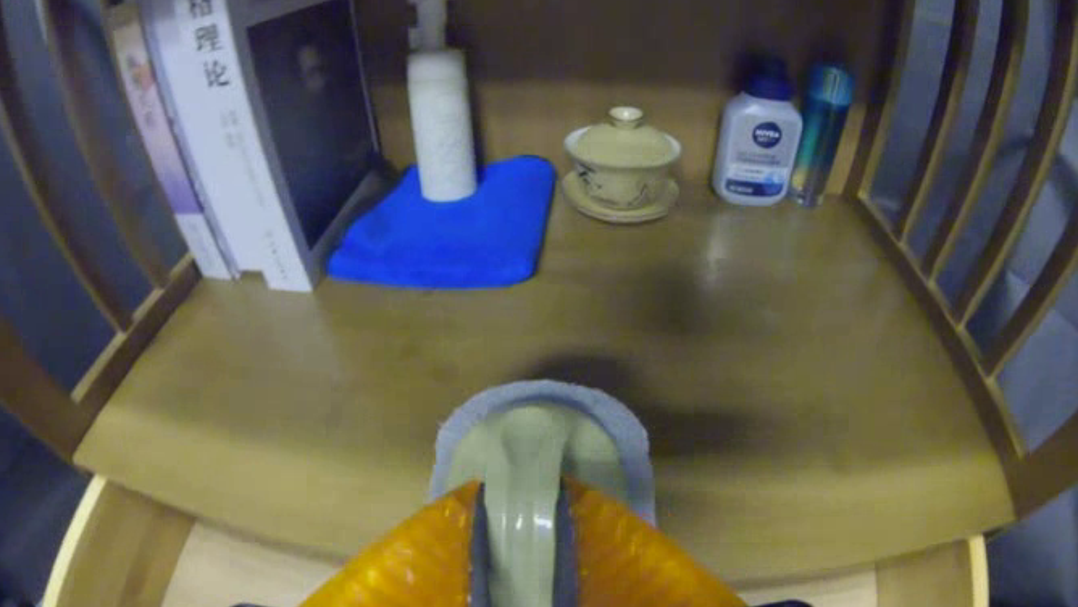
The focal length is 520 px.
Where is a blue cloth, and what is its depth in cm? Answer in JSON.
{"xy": [417, 244], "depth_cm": 32.0}
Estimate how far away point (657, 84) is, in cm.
35.2
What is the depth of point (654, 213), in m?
0.345
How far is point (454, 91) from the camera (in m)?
0.339
